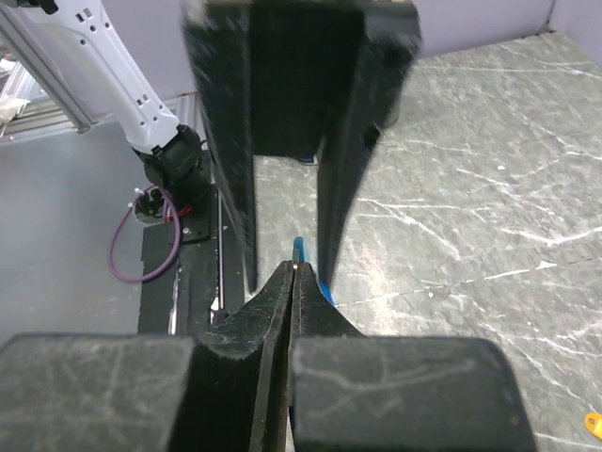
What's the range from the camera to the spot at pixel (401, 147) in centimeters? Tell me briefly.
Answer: 65.1 centimetres, roughly.
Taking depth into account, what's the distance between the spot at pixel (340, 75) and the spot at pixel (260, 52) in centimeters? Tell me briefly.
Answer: 3.4 centimetres or so.
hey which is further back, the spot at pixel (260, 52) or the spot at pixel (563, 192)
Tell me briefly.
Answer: It's the spot at pixel (563, 192).
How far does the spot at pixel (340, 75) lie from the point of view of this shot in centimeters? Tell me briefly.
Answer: The depth is 15.5 centimetres.
